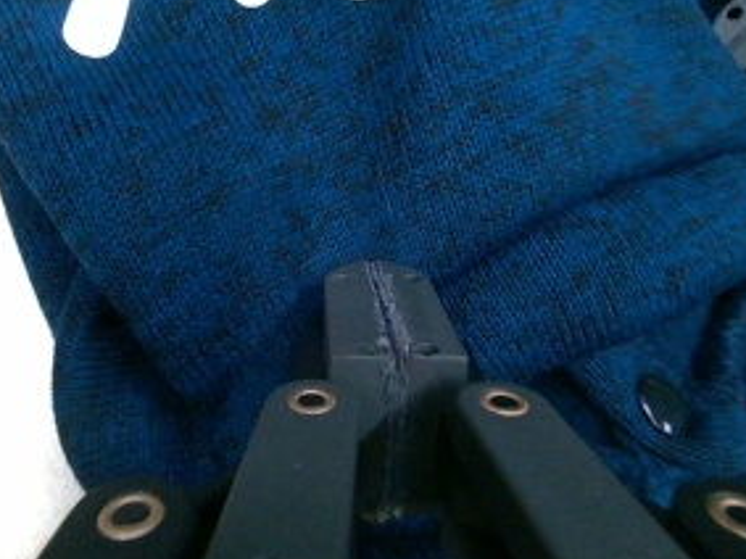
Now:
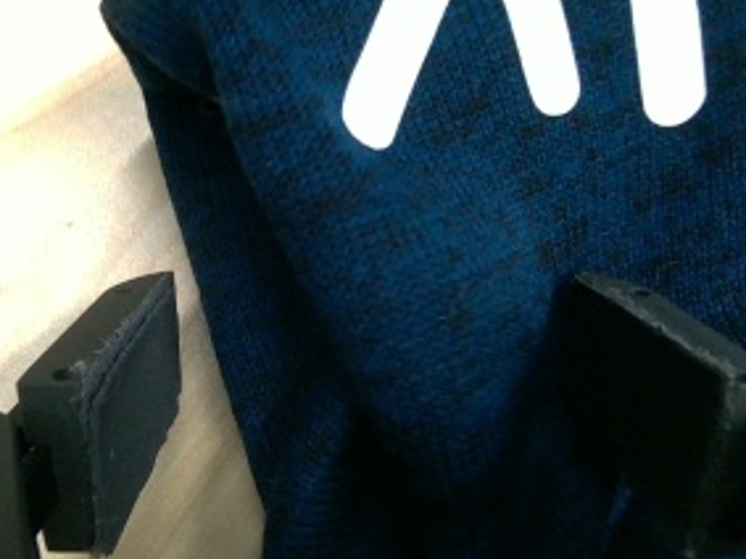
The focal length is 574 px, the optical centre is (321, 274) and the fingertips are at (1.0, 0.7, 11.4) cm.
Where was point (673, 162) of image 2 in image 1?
[379, 29]
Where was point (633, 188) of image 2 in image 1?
[355, 60]
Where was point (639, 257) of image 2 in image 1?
[375, 120]
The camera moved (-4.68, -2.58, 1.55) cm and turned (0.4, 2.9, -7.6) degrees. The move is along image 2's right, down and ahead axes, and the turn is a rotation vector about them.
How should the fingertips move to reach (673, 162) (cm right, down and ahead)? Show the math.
Same point in image 1: (379, 29)
Lens distortion: small
Without the rotation = (379, 29) rotated by (-0.4, -2.9, 7.6) degrees = (381, 43)
Shift in x = 381 - 673 = -292 px
Pixels from centre = 381 - 321 = 60 px
Depth = (focal length × move right - pixels from centre × move ahead) / shift = (574 × (-4.68) - 60 × 1.55) / (-292) = (-2686.32 - 93) / (-292) = -2779.32 / (-292) = 9.5 cm
Right of the camera = (x - centre x) × depth / focal length = (673 - 321) × 9.5 / 574 = 5.8 cm
Down from the camera = (y - centre y) × depth / focal length = (162 - 274) × 9.5 / 574 = -1.9 cm
From the fingertips = (right, down, depth) - fingertips = (5.8, -1.9, 9.5) - (1.0, 0.7, 11.4) = (4.8, -2.6, -1.9) cm
If I closed now, would that point be between the fingertips? no
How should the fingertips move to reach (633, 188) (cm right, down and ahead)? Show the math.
Same point in image 1: (355, 60)
Lens distortion: small
Without the rotation = (355, 60) rotated by (-0.4, -2.9, 7.6) degrees = (354, 70)
Shift in x = 354 - 633 = -279 px
Pixels from centre = 354 - 321 = 33 px
Depth = (focal length × move right - pixels from centre × move ahead) / shift = (574 × (-4.68) - 33 × 1.55) / (-279) = (-2686.32 - 51.15) / (-279) = -2737.47 / (-279) = 9.8 cm
Right of the camera = (x - centre x) × depth / focal length = (633 - 321) × 9.8 / 574 = 5.3 cm
Down from the camera = (y - centre y) × depth / focal length = (188 - 274) × 9.8 / 574 = -1.5 cm
From the fingertips = (right, down, depth) - fingertips = (5.3, -1.5, 9.8) - (1.0, 0.7, 11.4) = (4.3, -2.2, -1.6) cm
If I closed now, would that point be between the fingertips? no
